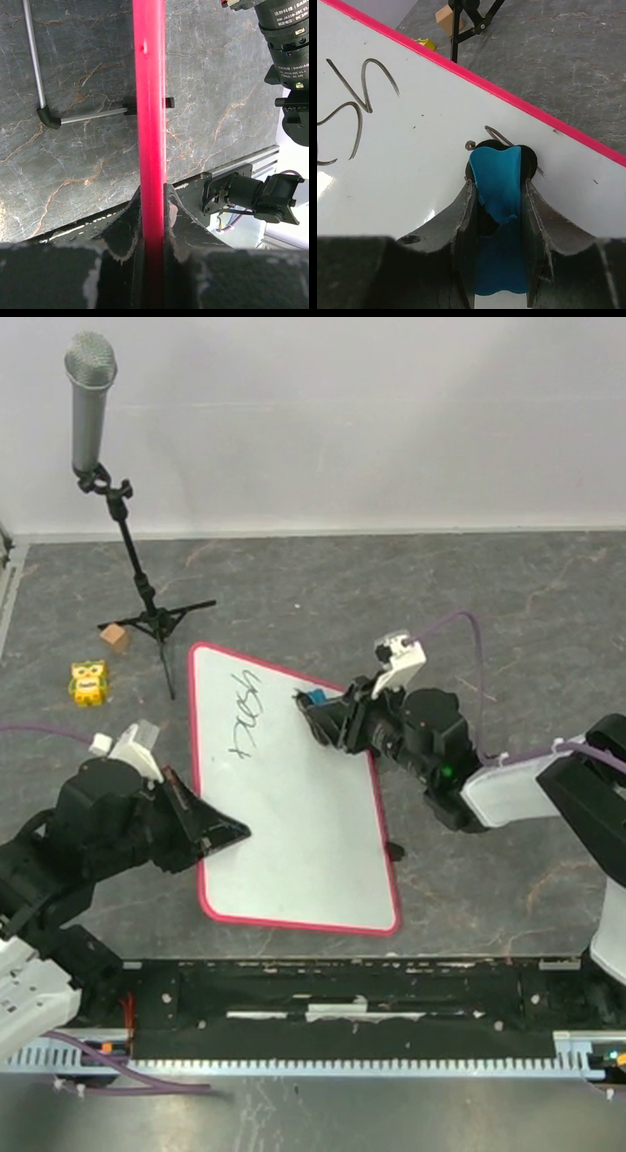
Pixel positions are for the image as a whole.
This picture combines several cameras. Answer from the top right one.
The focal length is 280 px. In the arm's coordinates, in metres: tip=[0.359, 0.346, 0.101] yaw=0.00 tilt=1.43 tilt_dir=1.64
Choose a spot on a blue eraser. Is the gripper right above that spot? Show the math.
Blue eraser: at (497, 177)
Going straight down, the gripper lands at: (501, 186)
Error right in the image ≈ 0.005 m
Error up in the image ≈ -0.002 m
Image right, in the arm's axes = (cos(yaw), sin(yaw)) = (cos(0.00), sin(0.00)) = (1.000, 0.000)
Image up, in the arm's axes = (-sin(yaw), cos(yaw)) = (0.000, 1.000)
Move = error right × image right + error up × image up = 0.005 × (1.000, 0.000) + (-0.002) × (0.000, 1.000) = (0.005, -0.002) m
Goal = tip + move = (0.359, 0.346) + (0.005, -0.002) = (0.364, 0.344) m
Length of the move = √(0.005² + (-0.002)²) = 0.005 m
Lined up (within 0.02 m)? 0.005 < 0.02, so yes
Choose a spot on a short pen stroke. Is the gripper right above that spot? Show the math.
Short pen stroke: at (498, 134)
Going straight down, the gripper lands at: (501, 186)
Error right in the image ≈ 0.000 m
Error up in the image ≈ 0.032 m
Image right, in the arm's axes = (cos(yaw), sin(yaw)) = (cos(0.00), sin(0.00)) = (1.000, 0.000)
Image up, in the arm's axes = (-sin(yaw), cos(yaw)) = (0.000, 1.000)
Move = error right × image right + error up × image up = 0.000 × (1.000, 0.000) + 0.032 × (0.000, 1.000) = (0.000, 0.032) m
Goal = tip + move = (0.359, 0.346) + (0.000, 0.032) = (0.359, 0.378) m
Length of the move = √(0.000² + 0.032²) = 0.032 m
Lined up (within 0.02 m)? 0.032 ≥ 0.02, so no
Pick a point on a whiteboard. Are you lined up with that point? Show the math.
Whiteboard: at (393, 167)
Going straight down, the gripper lands at: (501, 186)
Error right in the image ≈ -0.052 m
Error up in the image ≈ 0.011 m
Image right, in the arm's axes = (cos(yaw), sin(yaw)) = (cos(0.00), sin(0.00)) = (1.000, 0.000)
Image up, in the arm's axes = (-sin(yaw), cos(yaw)) = (0.000, 1.000)
Move = error right × image right + error up × image up = -0.052 × (1.000, 0.000) + 0.011 × (0.000, 1.000) = (-0.052, 0.011) m
Goal = tip + move = (0.359, 0.346) + (-0.052, 0.011) = (0.307, 0.357) m
Length of the move = √((-0.052)² + 0.011²) = 0.053 m
Lined up (within 0.02 m)? 0.053 ≥ 0.02, so no
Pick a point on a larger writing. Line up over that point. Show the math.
Larger writing: at (360, 122)
Going straight down, the gripper lands at: (501, 186)
Error right in the image ≈ -0.065 m
Error up in the image ≈ 0.033 m
Image right, in the arm's axes = (cos(yaw), sin(yaw)) = (cos(0.00), sin(0.00)) = (1.000, 0.000)
Image up, in the arm's axes = (-sin(yaw), cos(yaw)) = (0.000, 1.000)
Move = error right × image right + error up × image up = -0.065 × (1.000, 0.000) + 0.033 × (0.000, 1.000) = (-0.065, 0.033) m
Goal = tip + move = (0.359, 0.346) + (-0.065, 0.033) = (0.294, 0.379) m
Length of the move = √((-0.065)² + 0.033²) = 0.073 m
Lined up to begin with (within 0.02 m)? 0.073 ≥ 0.02, so no
